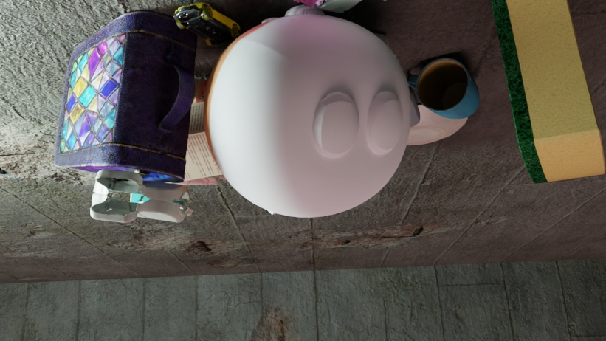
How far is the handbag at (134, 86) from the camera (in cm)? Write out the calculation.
Edges: (147, 11), (147, 181)
Real size: about 22.9 cm
Size in pixels = 181 - 11 = 170 px
Focal length: about 680 px
Distance from the camera = focal length * real size / size in pixels = 680 * 22.9 / 170 = 91.6 cm
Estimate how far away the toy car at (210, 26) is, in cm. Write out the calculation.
Edges: (178, 7), (233, 40)
Real size: about 8.2 cm
Size in pixels = sqrt((233 - 178)^2 + (40 - 7)^2) = 64 px
Distance from the camera = focal length * real size / size in pixels = 680 * 8.2 / 64 = 87.1 cm
